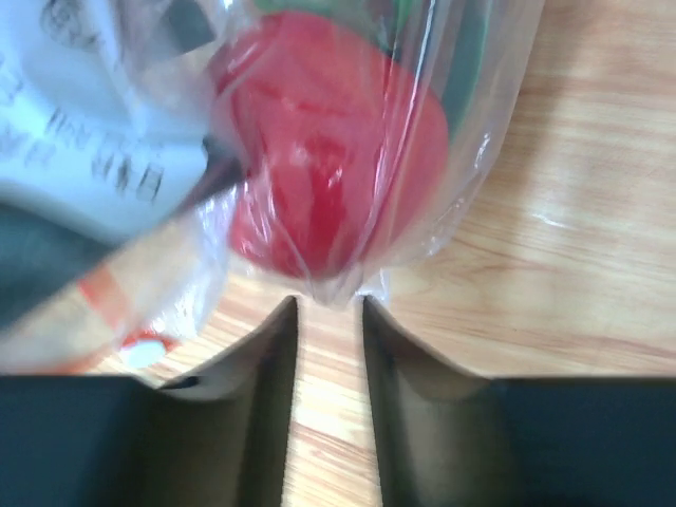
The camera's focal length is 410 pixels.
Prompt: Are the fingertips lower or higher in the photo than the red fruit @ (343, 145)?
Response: Lower.

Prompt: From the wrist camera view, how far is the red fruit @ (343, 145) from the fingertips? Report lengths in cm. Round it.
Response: Approx. 6 centimetres.

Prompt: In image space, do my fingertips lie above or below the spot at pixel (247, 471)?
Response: Above.

